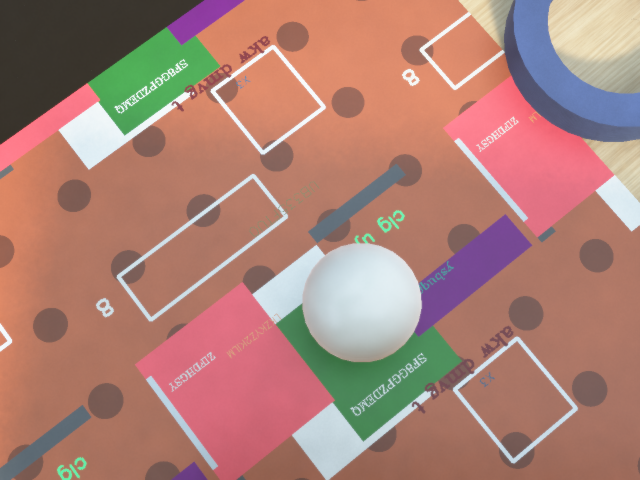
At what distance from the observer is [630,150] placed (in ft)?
1.536

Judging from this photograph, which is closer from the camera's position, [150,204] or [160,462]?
[160,462]

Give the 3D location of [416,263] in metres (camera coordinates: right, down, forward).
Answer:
(0.050, 0.012, 0.453)

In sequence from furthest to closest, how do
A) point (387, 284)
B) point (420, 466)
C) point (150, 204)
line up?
point (150, 204), point (420, 466), point (387, 284)

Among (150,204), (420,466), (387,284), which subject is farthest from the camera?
(150,204)

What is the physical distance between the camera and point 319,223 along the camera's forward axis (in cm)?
45.8

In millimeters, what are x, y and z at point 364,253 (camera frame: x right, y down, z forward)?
(20, 6, 405)

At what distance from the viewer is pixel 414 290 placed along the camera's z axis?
406mm

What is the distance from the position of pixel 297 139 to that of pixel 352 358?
12.6 cm

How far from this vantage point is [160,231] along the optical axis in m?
0.457

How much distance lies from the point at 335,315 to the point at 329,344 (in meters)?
0.018

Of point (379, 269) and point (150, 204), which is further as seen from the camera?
point (150, 204)

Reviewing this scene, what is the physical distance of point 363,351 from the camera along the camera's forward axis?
40.2 centimetres

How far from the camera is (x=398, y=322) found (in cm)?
39.8

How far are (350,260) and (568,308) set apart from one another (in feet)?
0.409

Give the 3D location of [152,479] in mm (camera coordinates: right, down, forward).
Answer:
(-82, 117, 430)

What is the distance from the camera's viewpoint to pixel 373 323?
1.290 feet

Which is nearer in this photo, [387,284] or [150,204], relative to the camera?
[387,284]

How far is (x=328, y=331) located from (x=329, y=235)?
71 millimetres

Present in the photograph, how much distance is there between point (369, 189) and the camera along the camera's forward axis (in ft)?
1.515

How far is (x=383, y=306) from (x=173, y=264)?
0.121 meters

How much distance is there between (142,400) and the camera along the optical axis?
0.438m

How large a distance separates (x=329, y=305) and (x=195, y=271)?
8.9cm
